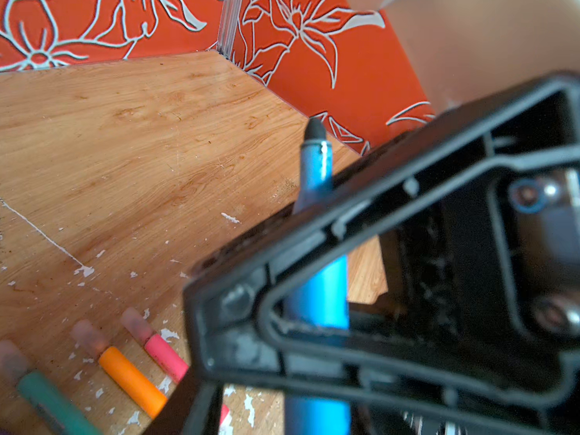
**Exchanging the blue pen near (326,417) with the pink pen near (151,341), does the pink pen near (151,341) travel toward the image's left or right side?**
right

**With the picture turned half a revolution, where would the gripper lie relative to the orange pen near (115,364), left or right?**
left

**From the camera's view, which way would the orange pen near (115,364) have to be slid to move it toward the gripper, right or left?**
right

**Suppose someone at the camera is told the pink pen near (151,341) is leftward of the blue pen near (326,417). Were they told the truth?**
yes

